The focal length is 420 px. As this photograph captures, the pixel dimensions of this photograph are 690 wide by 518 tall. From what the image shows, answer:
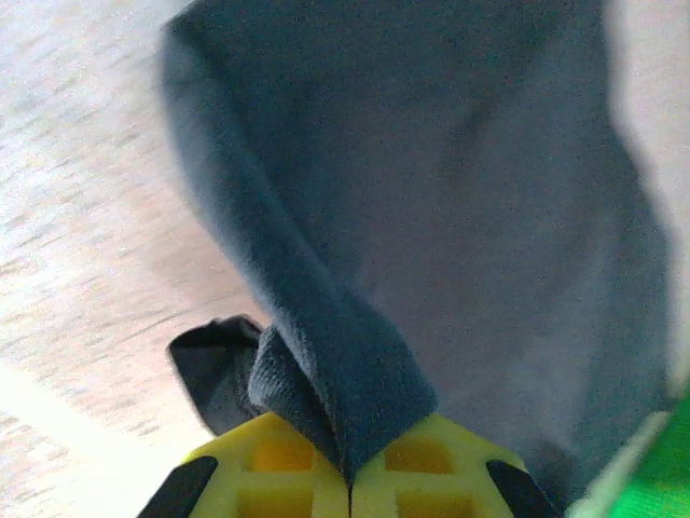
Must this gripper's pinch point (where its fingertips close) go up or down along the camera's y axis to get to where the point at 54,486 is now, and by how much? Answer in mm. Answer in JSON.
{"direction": "down", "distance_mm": 78}

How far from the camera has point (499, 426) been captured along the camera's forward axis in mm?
387

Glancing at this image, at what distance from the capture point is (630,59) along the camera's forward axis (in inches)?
13.86

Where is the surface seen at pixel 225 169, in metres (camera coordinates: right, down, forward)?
(-0.057, -0.042, 0.201)

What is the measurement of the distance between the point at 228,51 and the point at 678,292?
58.4cm

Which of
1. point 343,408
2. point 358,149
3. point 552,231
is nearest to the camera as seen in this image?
point 343,408

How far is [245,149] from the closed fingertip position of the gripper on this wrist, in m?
0.153

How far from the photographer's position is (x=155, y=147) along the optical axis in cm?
19.1

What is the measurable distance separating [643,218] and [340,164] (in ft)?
1.169

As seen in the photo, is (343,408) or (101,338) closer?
(343,408)

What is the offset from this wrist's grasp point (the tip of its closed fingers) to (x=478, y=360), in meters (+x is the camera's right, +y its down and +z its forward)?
(0.108, 0.050, 0.251)

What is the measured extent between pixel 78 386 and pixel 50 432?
0.025m

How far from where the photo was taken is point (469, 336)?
0.331 meters

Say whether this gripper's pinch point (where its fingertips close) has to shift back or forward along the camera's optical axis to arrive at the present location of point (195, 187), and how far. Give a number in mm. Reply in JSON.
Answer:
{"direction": "forward", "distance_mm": 108}

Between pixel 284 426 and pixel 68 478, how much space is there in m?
0.201

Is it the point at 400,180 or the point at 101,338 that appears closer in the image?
the point at 101,338

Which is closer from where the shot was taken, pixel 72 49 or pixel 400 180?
pixel 72 49

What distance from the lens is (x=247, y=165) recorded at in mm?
207

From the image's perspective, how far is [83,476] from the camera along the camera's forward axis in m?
0.210

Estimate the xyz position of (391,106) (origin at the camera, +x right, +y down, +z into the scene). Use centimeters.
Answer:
(2.8, -8.9, 24.6)

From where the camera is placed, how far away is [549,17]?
291 millimetres

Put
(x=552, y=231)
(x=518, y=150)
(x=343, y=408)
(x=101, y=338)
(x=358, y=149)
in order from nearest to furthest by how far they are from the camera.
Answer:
(x=343, y=408), (x=101, y=338), (x=358, y=149), (x=518, y=150), (x=552, y=231)

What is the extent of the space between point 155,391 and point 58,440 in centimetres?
4.7

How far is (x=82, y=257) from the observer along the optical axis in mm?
187

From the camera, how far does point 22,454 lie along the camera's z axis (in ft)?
0.636

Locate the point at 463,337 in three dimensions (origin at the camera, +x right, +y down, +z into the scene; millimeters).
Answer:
(92, 61, 327)

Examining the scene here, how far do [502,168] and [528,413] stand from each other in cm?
24.4
